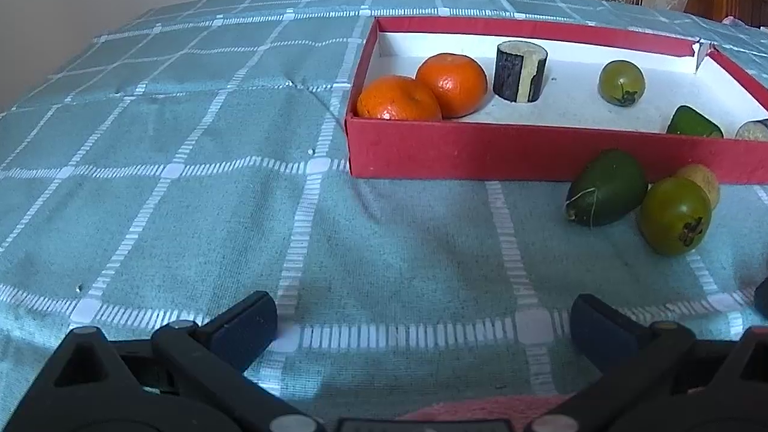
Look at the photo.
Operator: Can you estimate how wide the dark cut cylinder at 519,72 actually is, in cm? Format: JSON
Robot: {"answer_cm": 3.4}
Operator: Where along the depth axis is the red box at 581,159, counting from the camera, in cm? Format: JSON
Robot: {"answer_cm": 20.9}
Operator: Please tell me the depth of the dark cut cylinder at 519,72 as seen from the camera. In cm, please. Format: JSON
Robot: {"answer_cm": 27.7}
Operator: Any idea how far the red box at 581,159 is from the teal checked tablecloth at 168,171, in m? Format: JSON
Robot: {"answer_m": 0.222}
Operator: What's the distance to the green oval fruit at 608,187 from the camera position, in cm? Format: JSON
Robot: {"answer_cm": 18.4}
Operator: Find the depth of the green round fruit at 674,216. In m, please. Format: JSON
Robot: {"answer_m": 0.166}
